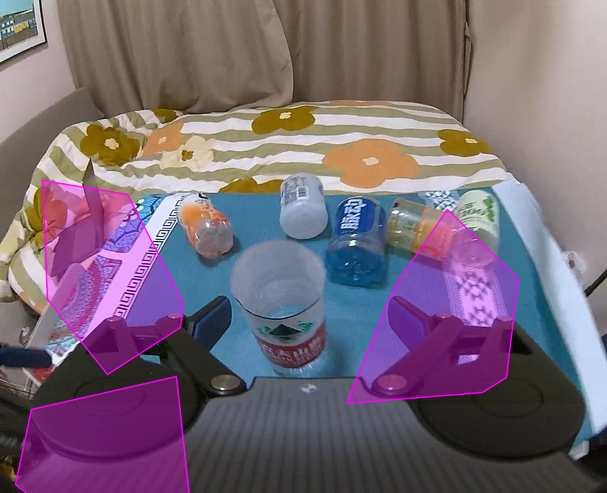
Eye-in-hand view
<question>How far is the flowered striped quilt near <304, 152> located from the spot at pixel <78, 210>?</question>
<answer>approx 807 millimeters</answer>
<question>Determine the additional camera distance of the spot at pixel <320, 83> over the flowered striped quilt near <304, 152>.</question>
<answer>Approximately 342 millimeters.</answer>
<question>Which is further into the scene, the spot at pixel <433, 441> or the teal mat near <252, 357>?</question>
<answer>The teal mat near <252, 357> lies farther out.</answer>
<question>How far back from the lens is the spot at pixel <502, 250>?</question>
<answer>Roughly 323 millimeters.</answer>
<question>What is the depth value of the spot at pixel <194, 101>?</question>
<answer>Somewhere near 1361 millimeters.</answer>
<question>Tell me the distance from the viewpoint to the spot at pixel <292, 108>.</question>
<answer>I'd say 1040 millimeters.</answer>
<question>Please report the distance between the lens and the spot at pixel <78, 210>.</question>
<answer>Approximately 748 millimeters.</answer>
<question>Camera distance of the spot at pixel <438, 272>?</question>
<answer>Close to 313 millimeters.</answer>
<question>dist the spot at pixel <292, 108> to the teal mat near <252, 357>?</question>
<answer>About 1013 millimeters, straight-line.</answer>
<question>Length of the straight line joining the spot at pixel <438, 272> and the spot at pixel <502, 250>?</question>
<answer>115 millimeters or so.</answer>
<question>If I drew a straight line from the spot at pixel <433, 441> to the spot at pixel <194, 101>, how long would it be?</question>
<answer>~1670 millimeters</answer>
